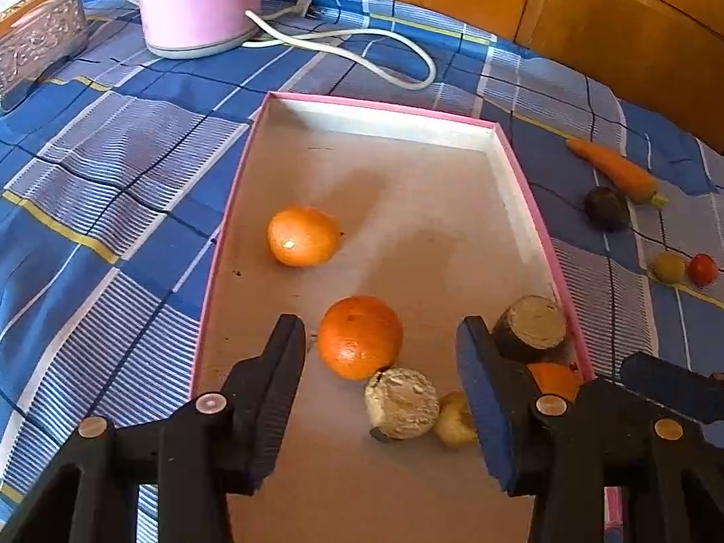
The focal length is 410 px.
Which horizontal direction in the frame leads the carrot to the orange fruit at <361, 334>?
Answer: left
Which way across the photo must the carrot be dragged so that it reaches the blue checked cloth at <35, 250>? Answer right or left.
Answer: left
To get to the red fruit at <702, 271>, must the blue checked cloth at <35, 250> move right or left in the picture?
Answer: right
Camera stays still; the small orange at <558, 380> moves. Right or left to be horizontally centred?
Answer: left
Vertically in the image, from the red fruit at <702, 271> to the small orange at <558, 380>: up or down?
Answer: down
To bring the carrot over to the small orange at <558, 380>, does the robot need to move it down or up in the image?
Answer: down
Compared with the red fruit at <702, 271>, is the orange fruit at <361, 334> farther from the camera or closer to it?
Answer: closer
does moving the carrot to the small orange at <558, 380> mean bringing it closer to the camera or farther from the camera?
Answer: closer
